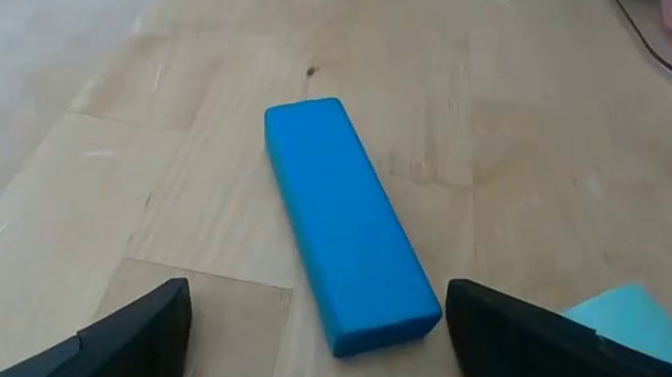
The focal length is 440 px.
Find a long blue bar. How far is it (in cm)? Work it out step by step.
Pixel: (349, 226)
Endpoints: (294, 238), (392, 207)
Size in the image = sqrt((392 - 294)**2 + (238 - 207)**2) = 103 px
Physical size ~ 2.6 cm
Distance from the camera = focal length * physical size / size in the image = 440 * 2.6 / 103 = 11.1 cm
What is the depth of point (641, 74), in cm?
16.4
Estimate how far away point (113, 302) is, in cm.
11.2
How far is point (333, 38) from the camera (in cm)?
17.9
